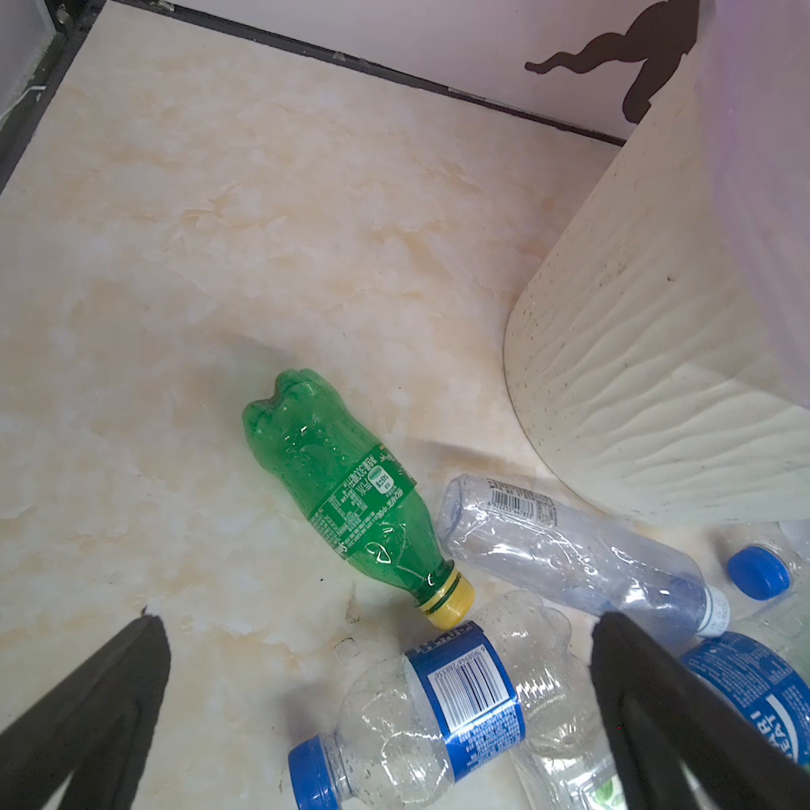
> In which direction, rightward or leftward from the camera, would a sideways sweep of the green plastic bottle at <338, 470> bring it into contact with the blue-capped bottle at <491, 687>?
rightward
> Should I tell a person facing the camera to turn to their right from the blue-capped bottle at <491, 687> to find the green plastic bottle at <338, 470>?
yes
